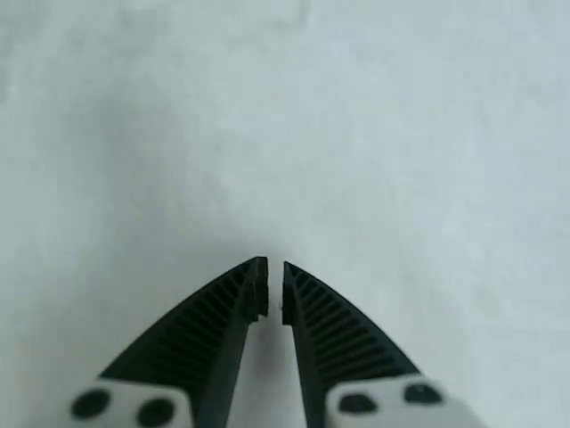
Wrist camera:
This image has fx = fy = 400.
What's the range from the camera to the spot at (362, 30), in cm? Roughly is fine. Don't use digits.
Fourteen centimetres.
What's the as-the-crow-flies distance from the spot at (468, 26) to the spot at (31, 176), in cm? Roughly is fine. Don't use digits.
Seventeen centimetres.
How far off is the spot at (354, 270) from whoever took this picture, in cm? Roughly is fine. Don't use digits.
Fourteen centimetres.
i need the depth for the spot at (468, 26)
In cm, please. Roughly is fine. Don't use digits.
Fourteen centimetres.
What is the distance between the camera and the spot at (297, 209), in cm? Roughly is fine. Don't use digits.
Fourteen centimetres.
